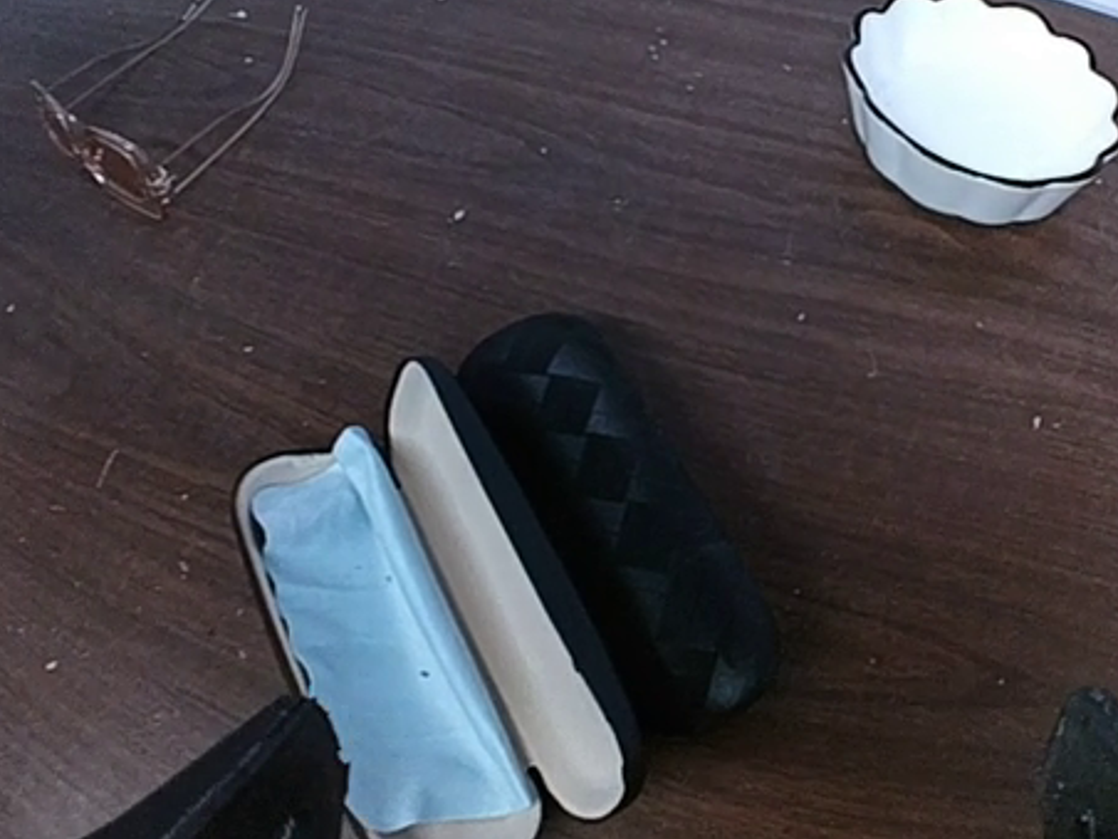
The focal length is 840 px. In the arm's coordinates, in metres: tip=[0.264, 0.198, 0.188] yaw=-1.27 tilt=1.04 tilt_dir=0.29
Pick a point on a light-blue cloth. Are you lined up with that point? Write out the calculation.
Light-blue cloth: pixel (379, 644)
Spot straight below the gripper: (689, 800)
Gap right in the picture: about -0.103 m
Gap up in the picture: about 0.048 m
Picture right, in the arm's axes = (cos(yaw), sin(yaw)) = (cos(-1.27), sin(-1.27)) = (0.296, -0.955)
Picture up, in the arm's axes = (-sin(yaw), cos(yaw)) = (0.955, 0.296)
Move = gap right * picture right + gap up * picture up = -0.103 * (0.296, -0.955) + 0.048 * (0.955, 0.296) = (0.015, 0.113) m
Target = tip + move = (0.264, 0.198) + (0.015, 0.113) = (0.279, 0.311) m
Length of the move = sqrt(0.015^2 + 0.113^2) = 0.114 m
Lined up (within 0.02 m)? 0.114 >= 0.02, so no
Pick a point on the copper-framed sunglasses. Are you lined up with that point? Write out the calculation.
Copper-framed sunglasses: pixel (124, 172)
Spot straight below the gripper: (689, 800)
Gap right in the picture: about -0.284 m
Gap up in the picture: about 0.262 m
Picture right, in the arm's axes = (cos(yaw), sin(yaw)) = (cos(-1.27), sin(-1.27)) = (0.296, -0.955)
Picture up, in the arm's axes = (-sin(yaw), cos(yaw)) = (0.955, 0.296)
Move = gap right * picture right + gap up * picture up = -0.284 * (0.296, -0.955) + 0.262 * (0.955, 0.296) = (0.166, 0.349) m
Target = tip + move = (0.264, 0.198) + (0.166, 0.349) = (0.430, 0.547) m
Length of the move = sqrt(0.166^2 + 0.349^2) = 0.386 m
Lined up (within 0.02 m)? 0.386 >= 0.02, so no
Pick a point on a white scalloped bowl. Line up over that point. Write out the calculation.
White scalloped bowl: pixel (980, 102)
Spot straight below the gripper: (689, 800)
Gap right in the picture: about 0.155 m
Gap up in the picture: about 0.309 m
Picture right, in the arm's axes = (cos(yaw), sin(yaw)) = (cos(-1.27), sin(-1.27)) = (0.296, -0.955)
Picture up, in the arm's axes = (-sin(yaw), cos(yaw)) = (0.955, 0.296)
Move = gap right * picture right + gap up * picture up = 0.155 * (0.296, -0.955) + 0.309 * (0.955, 0.296) = (0.341, -0.057) m
Target = tip + move = (0.264, 0.198) + (0.341, -0.057) = (0.605, 0.141) m
Length of the move = sqrt(0.341^2 + (-0.057)^2) = 0.346 m
Already lined up (within 0.02 m)? 0.346 >= 0.02, so no
